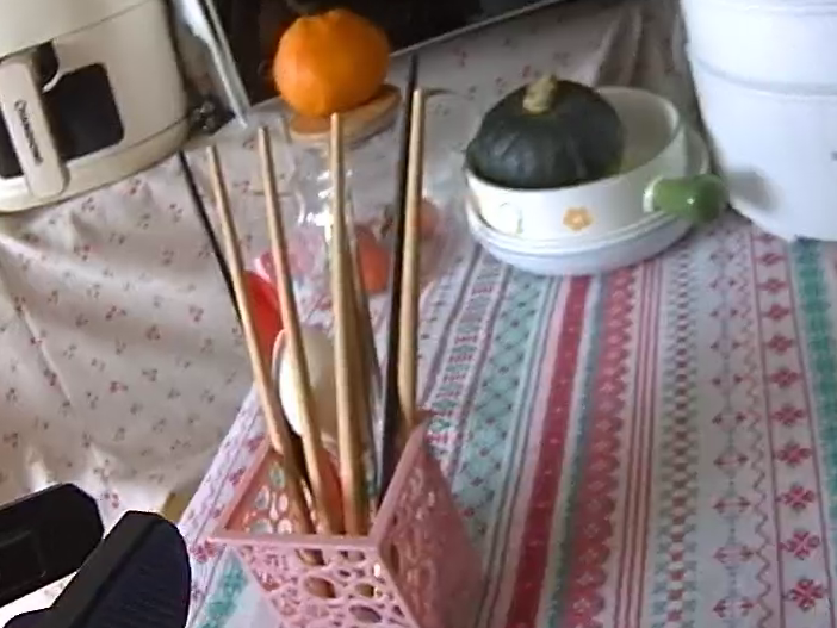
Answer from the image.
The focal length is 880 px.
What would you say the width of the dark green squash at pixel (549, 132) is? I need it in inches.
3.9 inches wide.
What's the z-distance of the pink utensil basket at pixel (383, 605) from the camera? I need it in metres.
Close to 0.327 metres.
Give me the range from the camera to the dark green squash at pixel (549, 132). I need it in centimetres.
57.7 centimetres or so.
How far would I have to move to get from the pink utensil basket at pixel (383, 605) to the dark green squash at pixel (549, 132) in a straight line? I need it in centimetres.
I get 33.9 centimetres.
